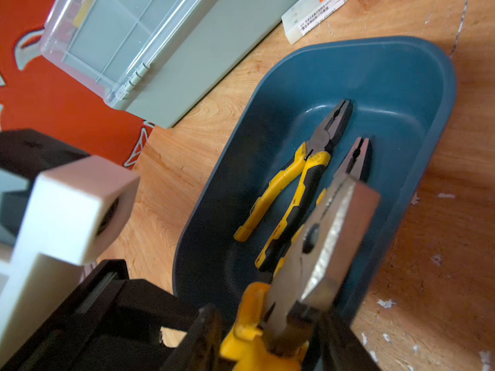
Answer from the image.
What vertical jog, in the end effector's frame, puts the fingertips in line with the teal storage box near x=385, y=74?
up 0.088 meters

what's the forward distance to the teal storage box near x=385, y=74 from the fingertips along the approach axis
about 0.133 meters

